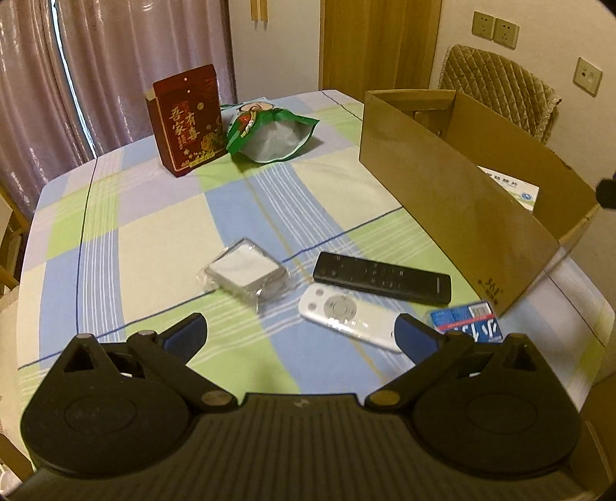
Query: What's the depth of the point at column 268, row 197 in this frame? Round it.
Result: 39 cm.
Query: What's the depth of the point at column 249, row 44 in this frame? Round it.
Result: 94 cm.
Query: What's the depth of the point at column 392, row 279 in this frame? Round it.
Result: 28 cm.
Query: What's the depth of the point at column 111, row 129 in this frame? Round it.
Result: 108 cm.
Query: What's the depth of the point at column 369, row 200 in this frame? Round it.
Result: 38 cm.
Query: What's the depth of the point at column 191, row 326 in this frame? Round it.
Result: 12 cm.
